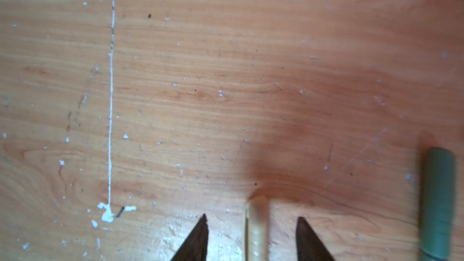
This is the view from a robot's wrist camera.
Please tell me how far I should go up or down in the gripper's own frame to center on the green pen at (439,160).
Options: down 2.4 cm | up 2.4 cm
Answer: up 2.4 cm
How far ahead of the fingertips, in the direction they point, is the green pen?
Options: 1.2 cm | 2.4 cm
Answer: 2.4 cm
distance left right from fingers to the green pen?
Options: right 10.9 cm | left 10.9 cm
Answer: right 10.9 cm
